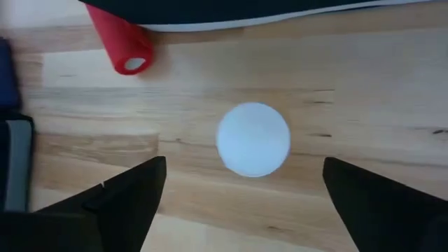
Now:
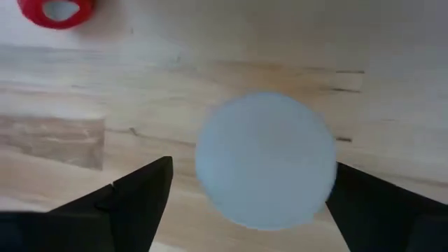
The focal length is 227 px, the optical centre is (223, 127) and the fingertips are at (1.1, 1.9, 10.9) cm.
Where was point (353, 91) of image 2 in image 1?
[327, 102]
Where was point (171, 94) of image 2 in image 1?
[205, 112]
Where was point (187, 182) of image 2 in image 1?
[217, 175]
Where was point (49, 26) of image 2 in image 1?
[126, 73]
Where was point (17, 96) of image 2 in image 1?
[98, 121]
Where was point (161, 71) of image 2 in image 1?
[197, 98]
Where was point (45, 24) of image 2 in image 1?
[124, 73]
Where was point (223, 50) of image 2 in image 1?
[237, 81]
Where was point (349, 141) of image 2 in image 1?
[330, 136]
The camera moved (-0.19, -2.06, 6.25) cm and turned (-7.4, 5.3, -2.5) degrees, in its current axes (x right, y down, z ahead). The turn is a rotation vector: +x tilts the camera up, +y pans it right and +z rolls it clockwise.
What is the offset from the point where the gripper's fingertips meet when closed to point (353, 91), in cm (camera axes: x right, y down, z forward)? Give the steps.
Match in image 1: (327, 102)
Lens distortion: small
With the camera's turn undone = (327, 102) rotated by (7.4, -5.3, 2.5) degrees = (306, 77)
Parallax in x = 306 − 353 = -47 px
Pixels from centre = 306 − 223 = 83 px
Depth = (focal length × move right − pixels from centre × move ahead) ÷ parallax = (227 × (-0.19) − 83 × 6.25) ÷ (-47) = (-43.13 − 518.75) ÷ (-47) = -561.88 ÷ (-47) = 12.0 cm
Right of the camera = (x − centre x) × depth ÷ focal length = (353 − 223) × 12.0 ÷ 227 = 6.9 cm
Down from the camera = (y − centre y) × depth ÷ focal length = (91 − 127) × 12.0 ÷ 227 = -1.9 cm
Offset = (right, down, depth) − fingertips = (6.9, -1.9, 12.0) − (1.1, 1.9, 10.9) = (5.8, -3.8, 1.1) cm
Between the fingers? no
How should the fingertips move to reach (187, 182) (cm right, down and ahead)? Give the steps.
Match in image 1: (217, 175)
Lens distortion: small
With the camera's turn undone = (217, 175) rotated by (7.4, -5.3, 2.5) degrees = (195, 144)
Parallax in y = 144 − 182 = -38 px
Pixels from centre = 144 − 127 = 17 px
Depth = (focal length × move down − pixels from centre × move ahead) ÷ parallax = (227 × (-2.06) − 17 × 6.25) ÷ (-38) = (-467.62 − 106.25) ÷ (-38) = -573.87 ÷ (-38) = 15.1 cm
Right of the camera = (x − centre x) × depth ÷ focal length = (187 − 223) × 15.1 ÷ 227 = -2.4 cm
Down from the camera = (y − centre y) × depth ÷ focal length = (182 − 127) × 15.1 ÷ 227 = 3.7 cm
Offset = (right, down, depth) − fingertips = (-2.4, 3.7, 15.1) − (1.1, 1.9, 10.9) = (-3.5, 1.8, 4.2) cm
Between the fingers? no
